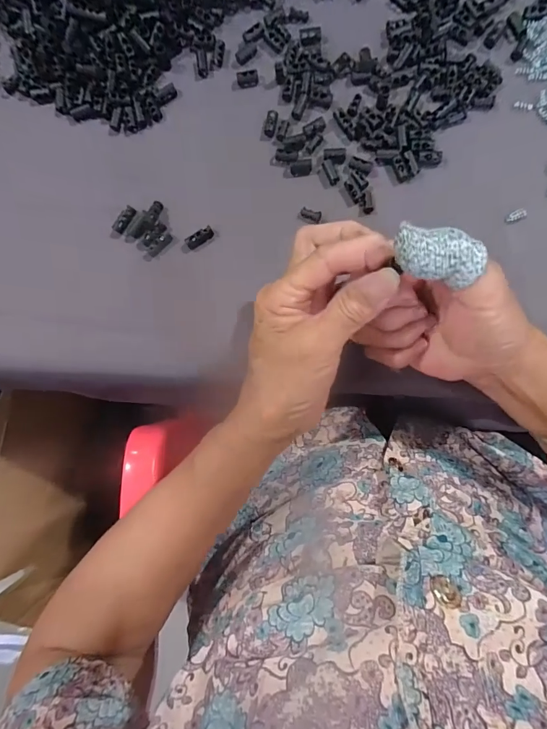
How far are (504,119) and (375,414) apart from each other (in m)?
0.309

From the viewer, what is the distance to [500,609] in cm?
18.2

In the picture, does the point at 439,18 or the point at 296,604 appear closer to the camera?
the point at 296,604

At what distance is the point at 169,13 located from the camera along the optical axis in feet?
1.091

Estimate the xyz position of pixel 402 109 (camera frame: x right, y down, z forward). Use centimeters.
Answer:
(10.4, -20.6, 31.6)

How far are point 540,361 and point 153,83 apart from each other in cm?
37.3

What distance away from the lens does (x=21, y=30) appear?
34.3 centimetres

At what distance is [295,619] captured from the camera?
0.659 feet

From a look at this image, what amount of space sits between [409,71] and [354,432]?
0.992ft

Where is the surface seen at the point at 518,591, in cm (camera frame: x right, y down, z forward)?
(11.9, 11.0, 18.9)

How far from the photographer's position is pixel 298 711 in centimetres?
15.4

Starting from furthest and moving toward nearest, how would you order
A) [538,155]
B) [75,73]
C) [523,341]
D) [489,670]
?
[75,73] → [538,155] → [523,341] → [489,670]

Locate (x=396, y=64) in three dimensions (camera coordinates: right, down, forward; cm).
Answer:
(10.1, -24.7, 32.1)

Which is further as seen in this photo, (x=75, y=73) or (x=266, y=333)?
(x=75, y=73)

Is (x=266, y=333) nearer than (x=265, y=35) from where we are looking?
Yes

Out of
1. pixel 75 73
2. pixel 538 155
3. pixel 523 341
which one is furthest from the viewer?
pixel 75 73

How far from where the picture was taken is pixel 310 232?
0.792 feet

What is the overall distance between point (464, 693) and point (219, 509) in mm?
146

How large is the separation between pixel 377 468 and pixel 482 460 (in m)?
0.115

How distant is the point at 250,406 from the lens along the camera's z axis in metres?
0.224

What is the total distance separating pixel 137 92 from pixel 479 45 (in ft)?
0.942

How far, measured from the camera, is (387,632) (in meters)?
0.177

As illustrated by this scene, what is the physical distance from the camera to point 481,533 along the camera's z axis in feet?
0.826
